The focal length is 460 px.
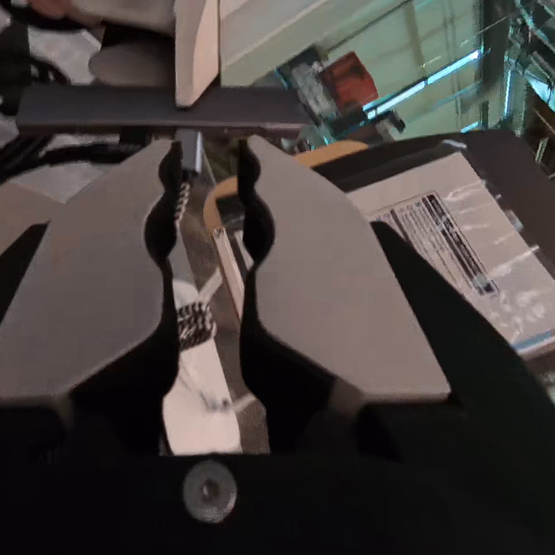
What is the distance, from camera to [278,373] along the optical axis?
7.6 cm

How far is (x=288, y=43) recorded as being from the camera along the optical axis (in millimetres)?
3470

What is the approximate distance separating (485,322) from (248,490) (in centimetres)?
4.8

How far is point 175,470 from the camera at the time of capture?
57 mm

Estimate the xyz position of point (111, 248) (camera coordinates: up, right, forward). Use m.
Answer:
(0.006, -0.033, 0.087)

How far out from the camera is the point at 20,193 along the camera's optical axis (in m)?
0.450

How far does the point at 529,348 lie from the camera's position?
0.499 m

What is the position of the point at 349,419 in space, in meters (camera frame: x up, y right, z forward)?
(-0.018, 0.009, 0.071)

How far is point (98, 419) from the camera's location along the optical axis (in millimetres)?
64

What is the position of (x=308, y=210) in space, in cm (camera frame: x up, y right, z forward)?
(1.5, 0.6, 10.1)

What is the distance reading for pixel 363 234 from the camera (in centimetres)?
9.6

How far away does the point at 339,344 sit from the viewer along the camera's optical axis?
0.252 ft

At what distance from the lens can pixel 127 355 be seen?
71 millimetres
